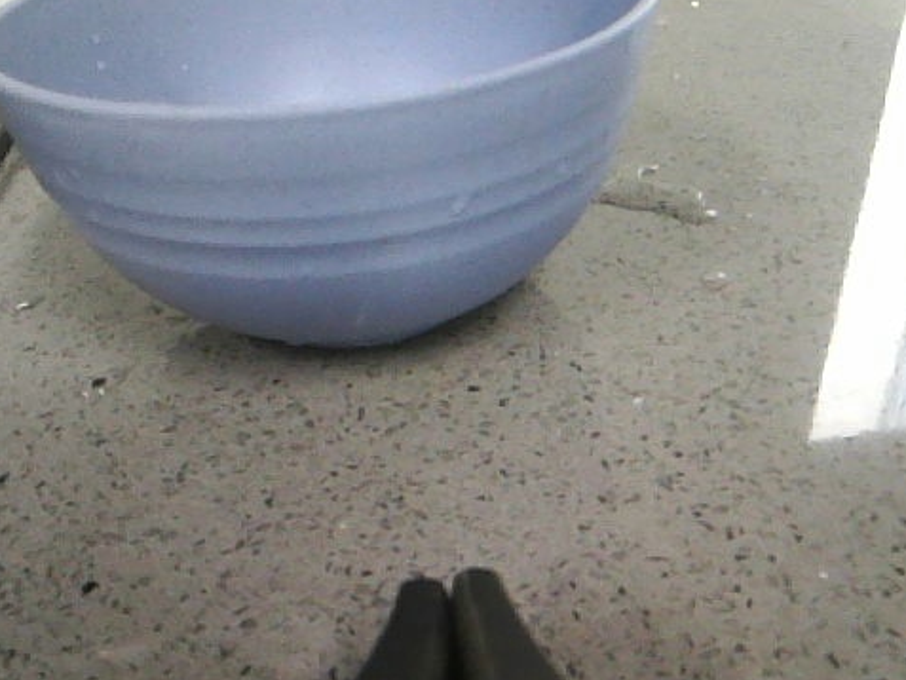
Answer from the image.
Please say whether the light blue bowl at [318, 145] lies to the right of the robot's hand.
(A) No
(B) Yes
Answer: A
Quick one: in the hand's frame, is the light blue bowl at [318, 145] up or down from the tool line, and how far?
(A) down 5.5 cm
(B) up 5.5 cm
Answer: B
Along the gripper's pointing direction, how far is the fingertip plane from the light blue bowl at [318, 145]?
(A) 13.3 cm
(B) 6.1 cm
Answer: B
